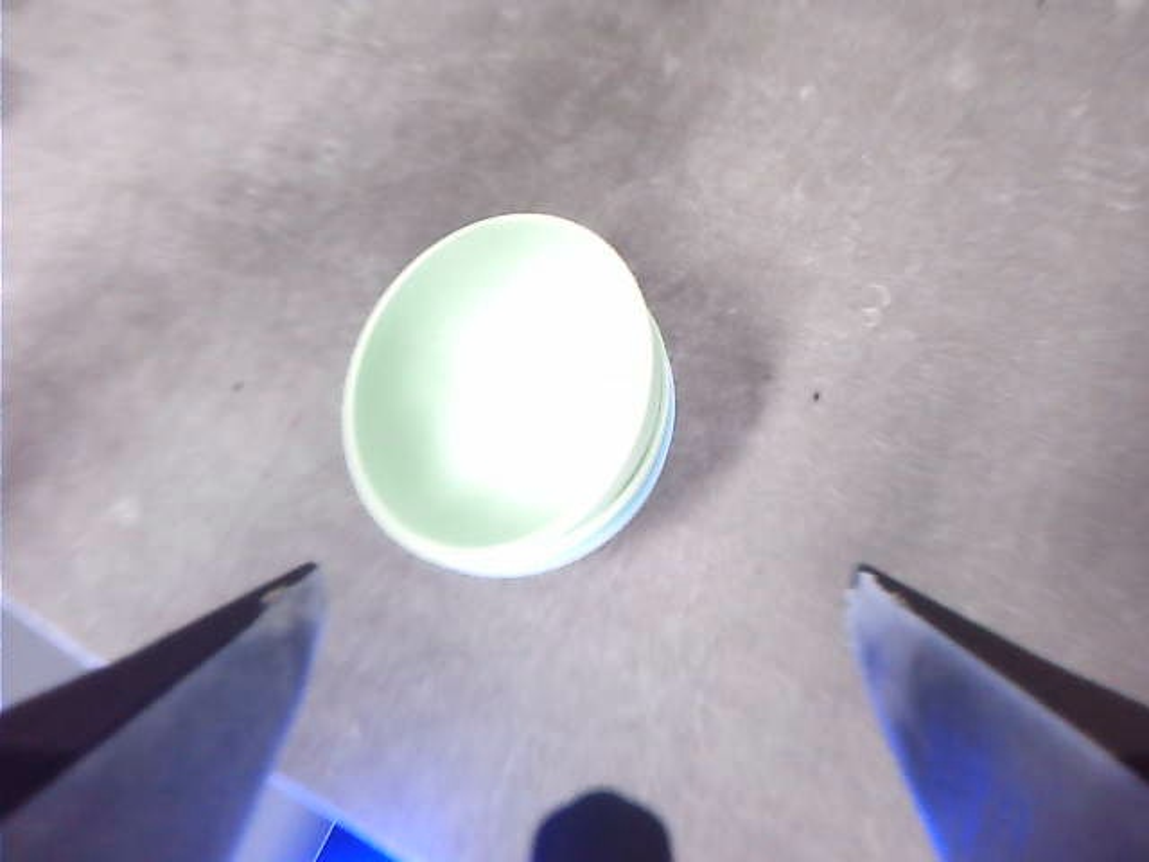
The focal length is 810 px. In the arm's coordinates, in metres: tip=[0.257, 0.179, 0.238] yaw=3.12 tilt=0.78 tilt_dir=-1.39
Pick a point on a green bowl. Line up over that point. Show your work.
Green bowl: pixel (508, 395)
Where the gripper would land: (686, 694)
Offset right in the image ≈ -0.073 m
Offset up in the image ≈ 0.126 m
Image right, in the arm's axes = (cos(yaw), sin(yaw)) = (cos(3.12), sin(3.12)) = (-1.000, 0.022)
Image up, in the arm's axes = (-sin(yaw), cos(yaw)) = (-0.022, -1.000)
Move = offset right × image right + offset up × image up = -0.073 × (-1.000, 0.022) + 0.126 × (-0.022, -1.000) = (0.070, -0.128) m
Goal = tip + move = (0.257, 0.179) + (0.070, -0.128) = (0.327, 0.051) m
Length of the move = √(0.070² + (-0.128)²) = 0.146 m
Lined up before moving (within 0.02 m)? 0.146 ≥ 0.02, so no
